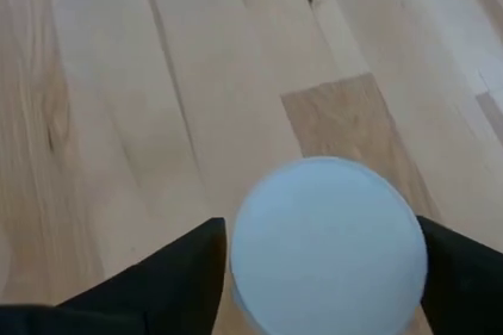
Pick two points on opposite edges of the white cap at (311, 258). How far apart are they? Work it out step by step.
True size ≈ 4.4 cm
Opposite edges: (230, 258), (426, 258)
Size in pixels = 426 - 230 = 196 px
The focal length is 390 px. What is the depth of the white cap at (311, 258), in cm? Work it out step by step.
Depth = focal length * true size / size in pixels = 390 * 4.4 / 196 = 8.8 cm
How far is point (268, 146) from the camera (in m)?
0.17
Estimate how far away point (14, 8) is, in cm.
17.9
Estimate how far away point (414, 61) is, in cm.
18.9
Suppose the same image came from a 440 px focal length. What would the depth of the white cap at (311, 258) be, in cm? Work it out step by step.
Depth = focal length * true size / size in pixels = 440 * 4.4 / 196 = 9.9 cm
